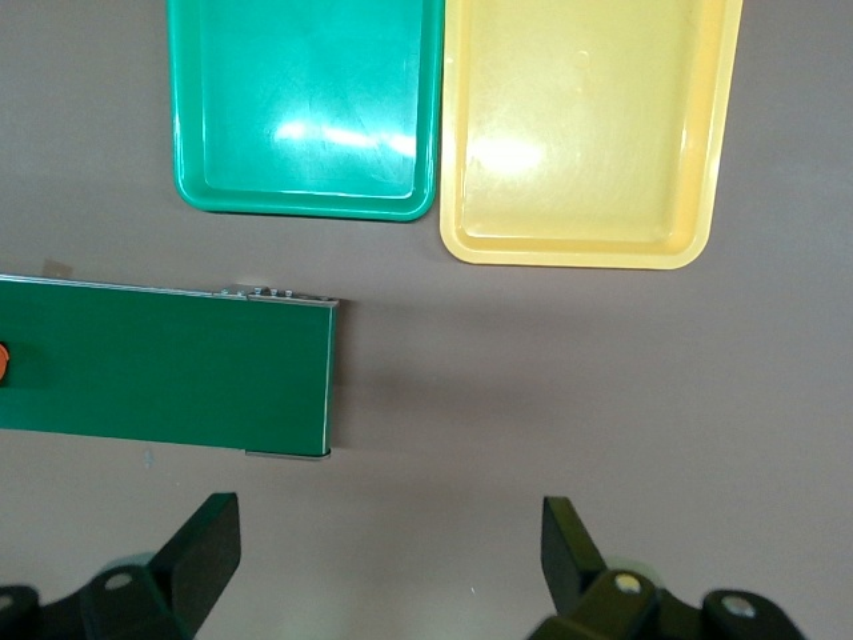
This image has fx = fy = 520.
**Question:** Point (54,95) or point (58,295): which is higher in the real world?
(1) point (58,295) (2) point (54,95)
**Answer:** (1)

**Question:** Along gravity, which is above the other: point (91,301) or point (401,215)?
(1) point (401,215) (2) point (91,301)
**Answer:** (2)

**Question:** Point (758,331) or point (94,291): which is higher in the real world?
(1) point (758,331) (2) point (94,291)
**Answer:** (2)

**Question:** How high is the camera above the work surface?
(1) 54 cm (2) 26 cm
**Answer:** (1)

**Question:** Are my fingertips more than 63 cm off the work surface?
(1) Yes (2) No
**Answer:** (2)

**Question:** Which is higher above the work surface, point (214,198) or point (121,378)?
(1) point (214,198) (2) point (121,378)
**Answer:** (2)

